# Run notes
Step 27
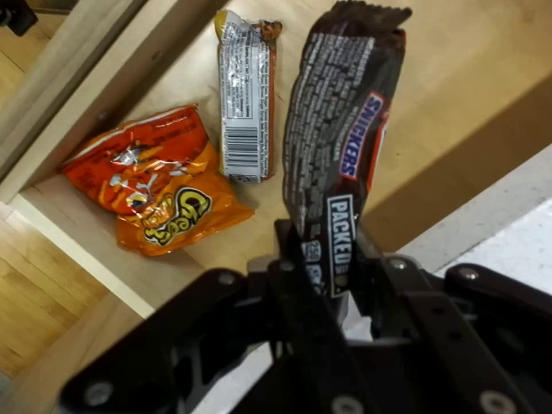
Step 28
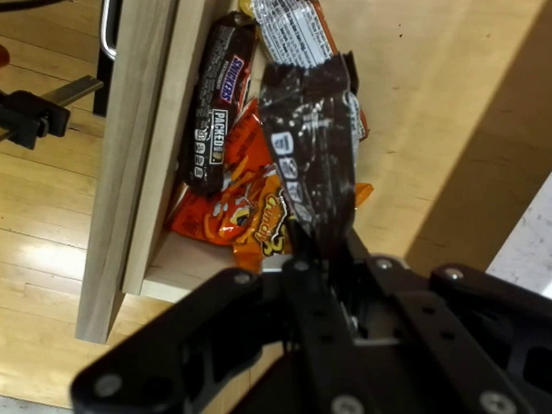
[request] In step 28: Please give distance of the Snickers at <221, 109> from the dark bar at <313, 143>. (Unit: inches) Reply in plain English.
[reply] About 6.6 in apart.
